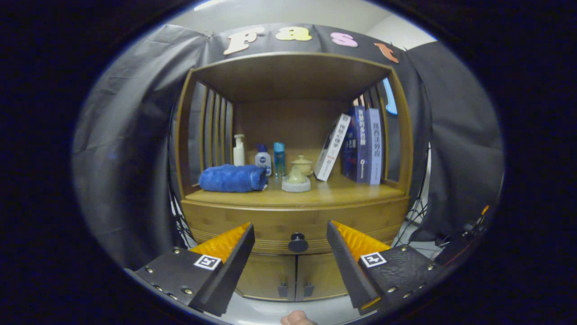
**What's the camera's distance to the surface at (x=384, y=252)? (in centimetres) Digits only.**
7

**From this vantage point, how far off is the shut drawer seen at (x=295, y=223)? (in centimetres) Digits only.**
27

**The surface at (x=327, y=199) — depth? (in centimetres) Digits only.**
30

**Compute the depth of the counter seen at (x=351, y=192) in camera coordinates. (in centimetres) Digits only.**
33

